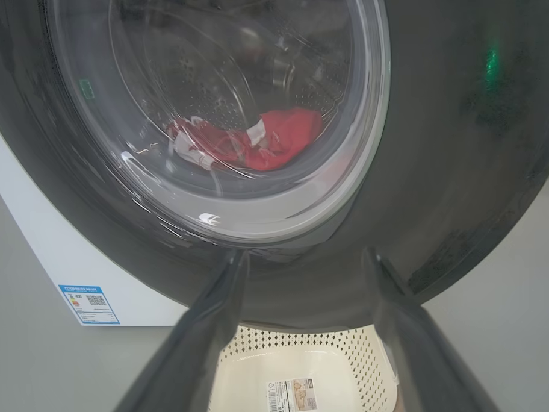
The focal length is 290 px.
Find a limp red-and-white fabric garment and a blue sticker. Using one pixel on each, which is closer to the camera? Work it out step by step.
Limp red-and-white fabric garment: pixel (260, 147), depth ≈ 42.2 cm
Blue sticker: pixel (84, 297), depth ≈ 47.5 cm
Compare the depths: 42.2 < 47.5
Answer: limp red-and-white fabric garment
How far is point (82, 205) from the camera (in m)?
0.329
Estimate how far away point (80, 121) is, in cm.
29.9
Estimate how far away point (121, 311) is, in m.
0.501
